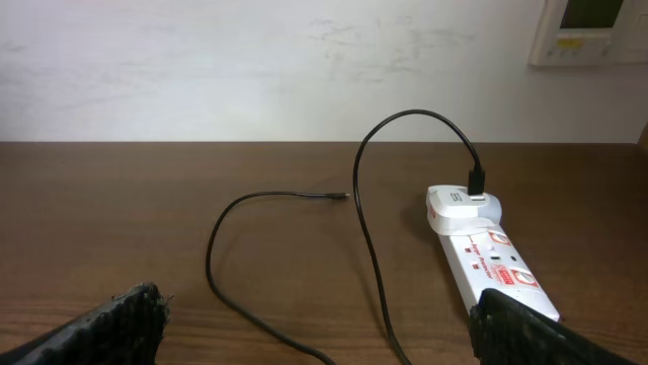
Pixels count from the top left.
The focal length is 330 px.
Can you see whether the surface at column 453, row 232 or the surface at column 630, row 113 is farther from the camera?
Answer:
The surface at column 630, row 113.
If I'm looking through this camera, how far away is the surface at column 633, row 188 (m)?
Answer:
0.475 m.
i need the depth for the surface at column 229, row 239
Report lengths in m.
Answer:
0.385 m.
